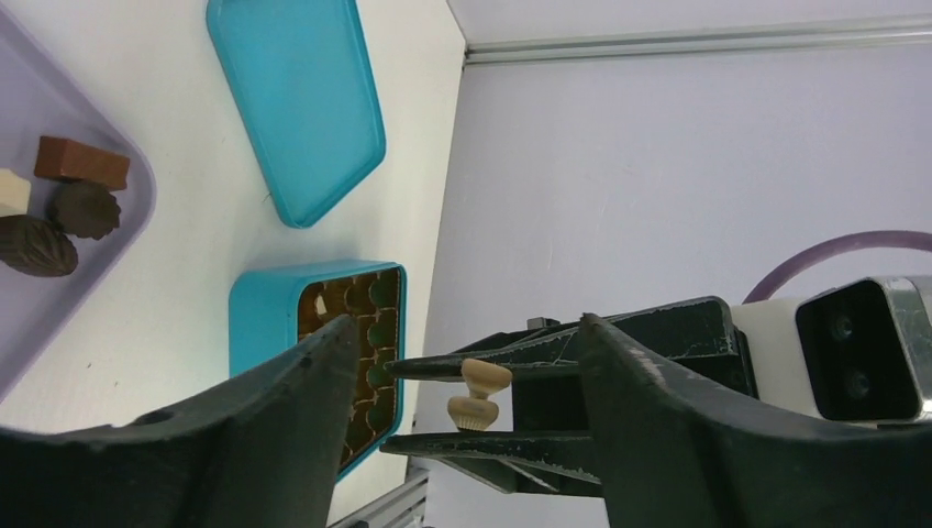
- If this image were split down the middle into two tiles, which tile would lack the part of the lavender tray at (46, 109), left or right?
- Right
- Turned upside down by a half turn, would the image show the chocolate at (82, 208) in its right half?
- Yes
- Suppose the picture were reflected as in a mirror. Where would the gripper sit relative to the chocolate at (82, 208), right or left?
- Left
